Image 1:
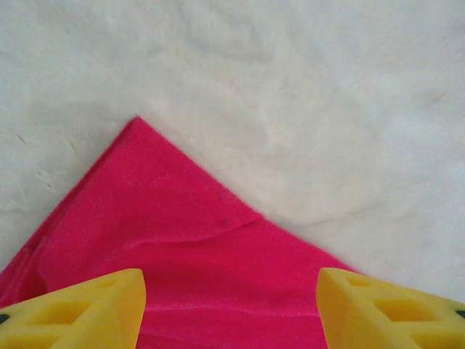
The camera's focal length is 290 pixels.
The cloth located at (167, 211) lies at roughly 7.4 in from the camera.
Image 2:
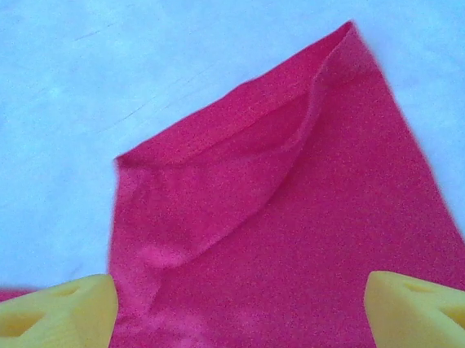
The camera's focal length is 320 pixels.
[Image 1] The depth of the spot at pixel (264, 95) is 8.3 in.
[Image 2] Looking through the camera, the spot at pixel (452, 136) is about 6.3 in away.
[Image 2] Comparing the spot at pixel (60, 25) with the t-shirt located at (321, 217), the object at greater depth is the spot at pixel (60, 25).
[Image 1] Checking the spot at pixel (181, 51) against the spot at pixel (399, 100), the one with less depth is the spot at pixel (181, 51).
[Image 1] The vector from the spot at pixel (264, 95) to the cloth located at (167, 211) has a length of 4.3 in.
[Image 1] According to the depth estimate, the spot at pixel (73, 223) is 6.4 in from the camera.
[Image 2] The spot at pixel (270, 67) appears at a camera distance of 7.3 in.
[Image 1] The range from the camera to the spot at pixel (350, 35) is 9.5 in.
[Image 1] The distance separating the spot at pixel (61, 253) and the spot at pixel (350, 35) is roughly 10.6 in.
